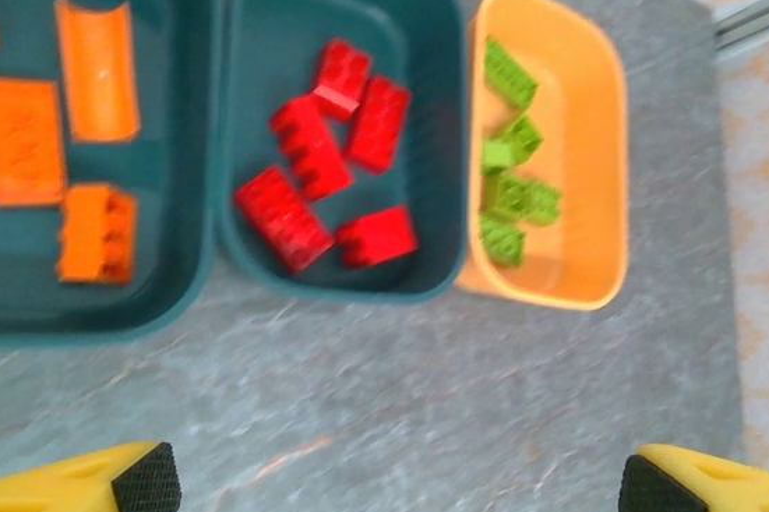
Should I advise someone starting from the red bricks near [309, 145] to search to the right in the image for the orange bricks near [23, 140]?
no
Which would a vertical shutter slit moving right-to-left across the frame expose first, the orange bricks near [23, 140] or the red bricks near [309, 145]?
the red bricks
